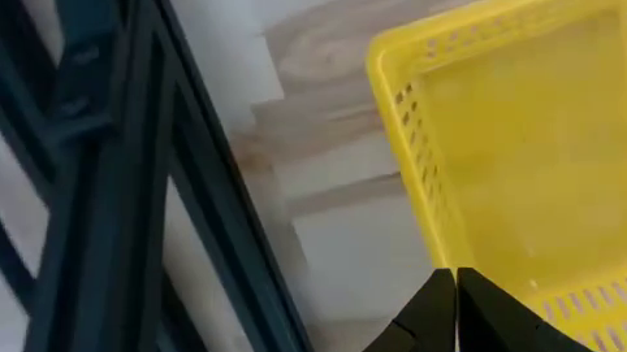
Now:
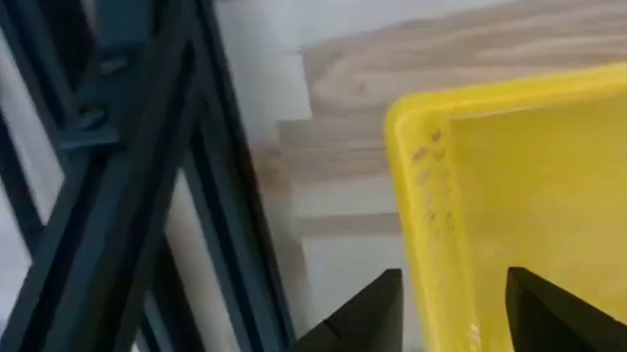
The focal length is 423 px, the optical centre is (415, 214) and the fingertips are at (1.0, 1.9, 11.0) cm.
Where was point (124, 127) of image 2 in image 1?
[111, 108]
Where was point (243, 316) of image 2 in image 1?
[250, 309]
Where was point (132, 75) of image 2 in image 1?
[107, 61]
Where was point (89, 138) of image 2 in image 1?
[77, 124]
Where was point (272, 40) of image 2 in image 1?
[234, 26]
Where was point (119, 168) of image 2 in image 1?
[113, 151]
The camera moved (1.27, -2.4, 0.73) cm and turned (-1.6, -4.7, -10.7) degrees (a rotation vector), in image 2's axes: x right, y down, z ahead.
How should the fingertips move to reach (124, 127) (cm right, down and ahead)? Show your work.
Same point in image 1: (111, 108)
Lens distortion: small
Without the rotation = (111, 108) rotated by (1.6, 4.7, 10.7) degrees = (183, 52)
Parallax in y = 52 − 127 = -75 px
Pixels from centre = 52 − 214 = -162 px
Depth = (focal length × move down − pixels from centre × move ahead) ÷ parallax = (423 × (-2.4) − (-162) × 0.73) ÷ (-75) = (-1015.2 − (-118.26)) ÷ (-75) = -896.94 ÷ (-75) = 12.0 cm
Right of the camera = (x − centre x) × depth ÷ focal length = (124 − 415) × 12.0 ÷ 423 = -8.3 cm
Down from the camera = (y − centre y) × depth ÷ focal length = (127 − 214) × 12.0 ÷ 423 = -2.5 cm
Offset = (right, down, depth) − fingertips = (-8.3, -2.5, 12.0) − (1.0, 1.9, 11.0) = (-9.3, -4.4, 1.0) cm
Between the fingers? no
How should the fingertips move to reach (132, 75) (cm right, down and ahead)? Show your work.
Same point in image 1: (107, 61)
Lens distortion: small
Without the rotation = (107, 61) rotated by (1.6, 4.7, 10.7) degrees = (186, 6)
Parallax in y = 6 − 75 = -69 px
Pixels from centre = 6 − 214 = -208 px
Depth = (focal length × move down − pixels from centre × move ahead) ÷ parallax = (423 × (-2.4) − (-208) × 0.73) ÷ (-69) = (-1015.2 − (-151.84)) ÷ (-69) = -863.36 ÷ (-69) = 12.5 cm
Right of the camera ≈ -8.5 cm
Down from the camera ≈ -4.2 cm
Offset = (right, down, depth) − fingertips = (-8.5, -4.2, 12.5) − (1.0, 1.9, 11.0) = (-9.5, -6.1, 1.5) cm
Between the fingers? no
